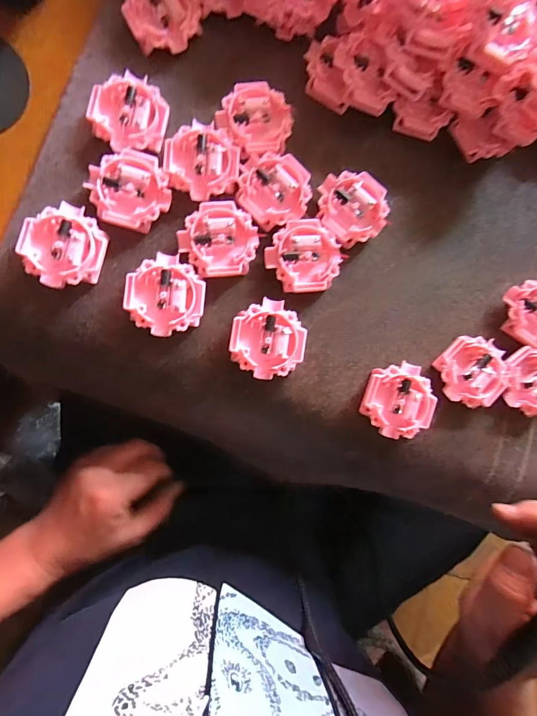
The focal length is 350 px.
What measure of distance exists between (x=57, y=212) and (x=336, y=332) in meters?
0.211

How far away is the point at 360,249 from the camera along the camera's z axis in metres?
0.277

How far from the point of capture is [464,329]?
286 mm

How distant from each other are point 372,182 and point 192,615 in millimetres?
330

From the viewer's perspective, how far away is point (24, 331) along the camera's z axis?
9.87 inches

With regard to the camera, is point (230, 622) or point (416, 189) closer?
point (230, 622)

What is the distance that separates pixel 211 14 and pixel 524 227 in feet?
1.003

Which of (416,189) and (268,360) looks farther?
(416,189)

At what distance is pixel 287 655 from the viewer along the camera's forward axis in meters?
0.245

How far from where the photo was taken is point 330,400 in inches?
10.52

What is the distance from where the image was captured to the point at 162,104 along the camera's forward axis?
25.4cm

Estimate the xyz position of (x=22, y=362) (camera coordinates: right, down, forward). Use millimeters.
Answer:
(-191, 3, 274)

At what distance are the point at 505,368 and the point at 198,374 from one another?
0.236 m

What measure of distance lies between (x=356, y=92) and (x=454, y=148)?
98 millimetres

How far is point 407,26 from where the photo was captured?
248mm

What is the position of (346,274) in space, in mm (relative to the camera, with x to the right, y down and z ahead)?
(61, -65, 276)

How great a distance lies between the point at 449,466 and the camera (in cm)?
28.2

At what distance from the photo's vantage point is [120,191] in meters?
0.245

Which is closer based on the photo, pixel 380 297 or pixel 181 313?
pixel 181 313

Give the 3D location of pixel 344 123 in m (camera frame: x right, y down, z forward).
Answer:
(0.061, -0.188, 0.284)

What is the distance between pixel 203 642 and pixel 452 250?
1.092 feet
